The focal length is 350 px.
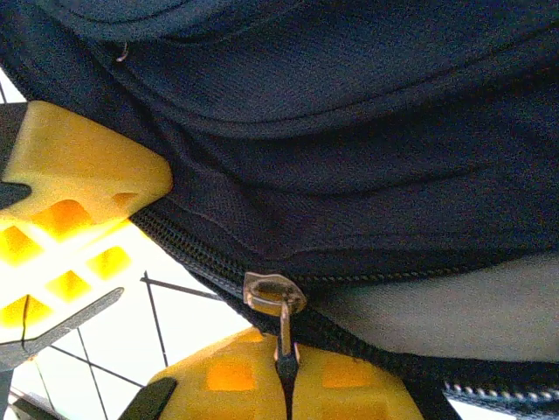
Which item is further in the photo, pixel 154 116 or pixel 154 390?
pixel 154 116

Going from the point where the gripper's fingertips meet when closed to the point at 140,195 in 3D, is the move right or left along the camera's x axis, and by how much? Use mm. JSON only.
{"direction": "left", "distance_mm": 41}

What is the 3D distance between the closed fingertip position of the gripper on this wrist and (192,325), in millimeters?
133

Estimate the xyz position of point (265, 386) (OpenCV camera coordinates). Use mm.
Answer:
(-3, 32, 65)

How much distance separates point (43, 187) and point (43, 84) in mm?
60

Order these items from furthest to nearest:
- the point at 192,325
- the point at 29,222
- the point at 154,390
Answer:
1. the point at 192,325
2. the point at 29,222
3. the point at 154,390

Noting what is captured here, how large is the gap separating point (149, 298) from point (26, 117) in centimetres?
15.8

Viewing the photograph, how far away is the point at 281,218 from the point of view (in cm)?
8.8

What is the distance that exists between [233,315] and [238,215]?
117 mm

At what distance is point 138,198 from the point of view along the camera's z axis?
96 mm

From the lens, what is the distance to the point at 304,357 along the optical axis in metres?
0.07

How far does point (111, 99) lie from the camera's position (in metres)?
0.11

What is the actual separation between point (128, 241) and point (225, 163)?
0.126 feet

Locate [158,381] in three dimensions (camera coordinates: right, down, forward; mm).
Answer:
(-22, 31, 64)

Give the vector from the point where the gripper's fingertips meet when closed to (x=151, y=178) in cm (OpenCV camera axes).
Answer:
(-3.8, -4.4, 0.4)

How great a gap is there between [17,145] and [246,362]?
7.2 centimetres

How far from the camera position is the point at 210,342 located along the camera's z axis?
0.680ft

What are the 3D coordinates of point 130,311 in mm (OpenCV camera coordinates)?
(-103, 68, 238)

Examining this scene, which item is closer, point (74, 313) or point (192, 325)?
point (74, 313)

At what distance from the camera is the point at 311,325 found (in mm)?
85

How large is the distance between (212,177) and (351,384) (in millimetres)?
61

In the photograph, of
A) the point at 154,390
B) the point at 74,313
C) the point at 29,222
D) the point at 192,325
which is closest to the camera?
the point at 154,390

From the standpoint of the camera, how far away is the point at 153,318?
0.746 ft

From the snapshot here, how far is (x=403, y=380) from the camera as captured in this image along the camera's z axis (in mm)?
64

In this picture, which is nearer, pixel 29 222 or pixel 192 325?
pixel 29 222

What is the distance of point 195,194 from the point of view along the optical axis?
0.09 metres

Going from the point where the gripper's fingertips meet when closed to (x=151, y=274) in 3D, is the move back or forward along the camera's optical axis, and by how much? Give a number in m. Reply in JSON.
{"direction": "forward", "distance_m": 0.120}
